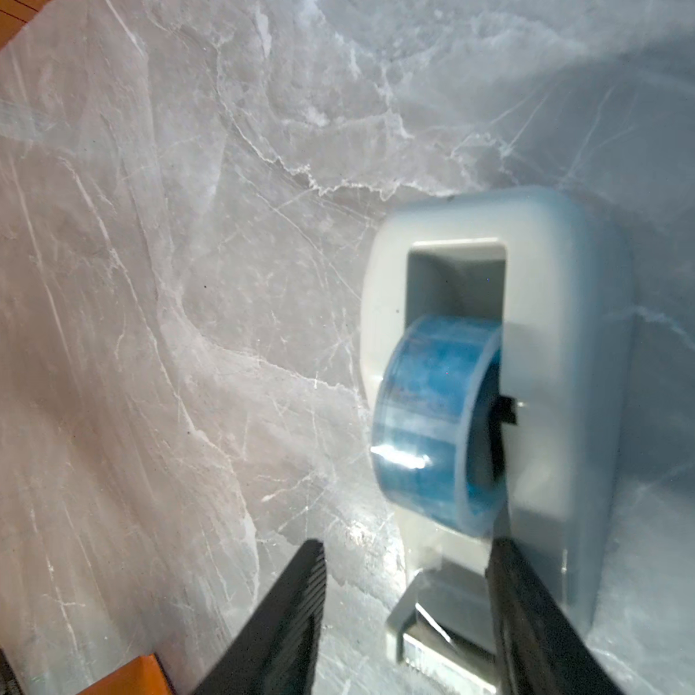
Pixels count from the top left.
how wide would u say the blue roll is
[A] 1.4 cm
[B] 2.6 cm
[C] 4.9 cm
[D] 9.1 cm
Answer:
B
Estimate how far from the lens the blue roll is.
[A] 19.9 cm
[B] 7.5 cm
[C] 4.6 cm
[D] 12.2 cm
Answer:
B
